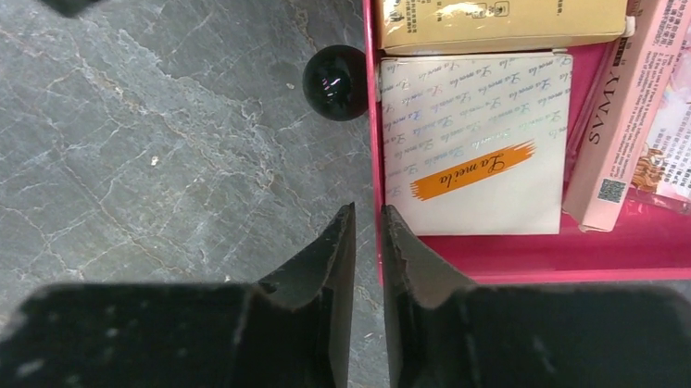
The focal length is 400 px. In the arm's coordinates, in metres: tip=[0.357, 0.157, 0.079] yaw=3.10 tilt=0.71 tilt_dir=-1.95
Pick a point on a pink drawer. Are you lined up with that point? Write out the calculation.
Pink drawer: at (377, 138)
Spot straight below the gripper: (333, 169)
Gap right in the image: about 0.006 m
Gap up in the image: about 0.027 m
Image right, in the arm's axes = (cos(yaw), sin(yaw)) = (cos(3.10), sin(3.10)) = (-0.999, 0.042)
Image up, in the arm's axes = (-sin(yaw), cos(yaw)) = (-0.042, -0.999)
Move = gap right * image right + gap up * image up = 0.006 * (-0.999, 0.042) + 0.027 * (-0.042, -0.999) = (-0.007, -0.027) m
Goal = tip + move = (0.357, 0.157) + (-0.007, -0.027) = (0.350, 0.130) m
Distance to move = sqrt((-0.007)^2 + (-0.027)^2) = 0.028 m
Lined up (within 0.02 m)? 0.028 >= 0.02, so no
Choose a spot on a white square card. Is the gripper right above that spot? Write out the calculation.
White square card: at (476, 143)
Spot straight below the gripper: (333, 169)
Gap right in the image: about 0.051 m
Gap up in the image: about 0.022 m
Image right, in the arm's axes = (cos(yaw), sin(yaw)) = (cos(3.10), sin(3.10)) = (-0.999, 0.042)
Image up, in the arm's axes = (-sin(yaw), cos(yaw)) = (-0.042, -0.999)
Move = gap right * image right + gap up * image up = 0.051 * (-0.999, 0.042) + 0.022 * (-0.042, -0.999) = (-0.052, -0.020) m
Goal = tip + move = (0.357, 0.157) + (-0.052, -0.020) = (0.305, 0.137) m
Distance to move = sqrt((-0.052)^2 + (-0.020)^2) = 0.056 m
Lined up (within 0.02 m)? 0.056 >= 0.02, so no
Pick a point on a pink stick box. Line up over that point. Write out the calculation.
Pink stick box: at (634, 101)
Spot straight below the gripper: (333, 169)
Gap right in the image: about 0.095 m
Gap up in the image: about 0.041 m
Image right, in the arm's axes = (cos(yaw), sin(yaw)) = (cos(3.10), sin(3.10)) = (-0.999, 0.042)
Image up, in the arm's axes = (-sin(yaw), cos(yaw)) = (-0.042, -0.999)
Move = gap right * image right + gap up * image up = 0.095 * (-0.999, 0.042) + 0.041 * (-0.042, -0.999) = (-0.097, -0.037) m
Goal = tip + move = (0.357, 0.157) + (-0.097, -0.037) = (0.260, 0.120) m
Distance to move = sqrt((-0.097)^2 + (-0.037)^2) = 0.104 m
Lined up already (within 0.02 m)? 0.104 >= 0.02, so no
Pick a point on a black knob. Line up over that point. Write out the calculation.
Black knob: at (335, 82)
Spot straight below the gripper: (333, 169)
Gap right in the image: about -0.007 m
Gap up in the image: about 0.048 m
Image right, in the arm's axes = (cos(yaw), sin(yaw)) = (cos(3.10), sin(3.10)) = (-0.999, 0.042)
Image up, in the arm's axes = (-sin(yaw), cos(yaw)) = (-0.042, -0.999)
Move = gap right * image right + gap up * image up = -0.007 * (-0.999, 0.042) + 0.048 * (-0.042, -0.999) = (0.005, -0.048) m
Goal = tip + move = (0.357, 0.157) + (0.005, -0.048) = (0.362, 0.109) m
Distance to move = sqrt(0.005^2 + (-0.048)^2) = 0.048 m
Lined up already (within 0.02 m)? 0.048 >= 0.02, so no
